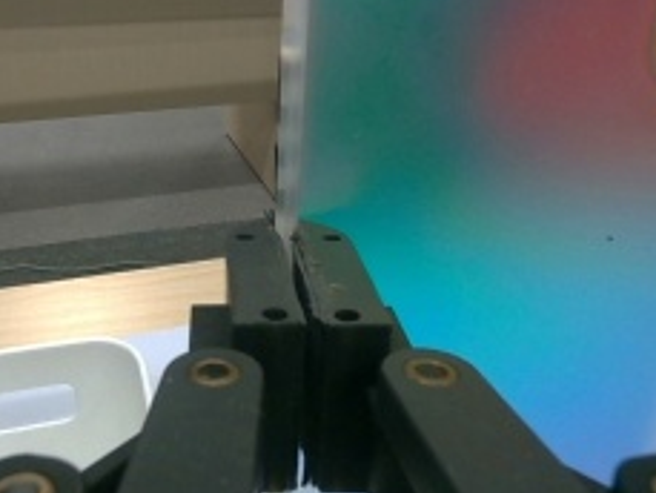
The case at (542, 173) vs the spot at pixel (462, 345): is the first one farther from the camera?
no
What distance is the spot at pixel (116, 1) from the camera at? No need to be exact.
149 cm
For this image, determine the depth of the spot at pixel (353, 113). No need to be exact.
12 cm
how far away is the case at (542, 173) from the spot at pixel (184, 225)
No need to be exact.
173 cm
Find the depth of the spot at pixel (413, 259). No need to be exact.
14 cm
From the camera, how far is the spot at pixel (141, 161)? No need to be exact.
212 cm
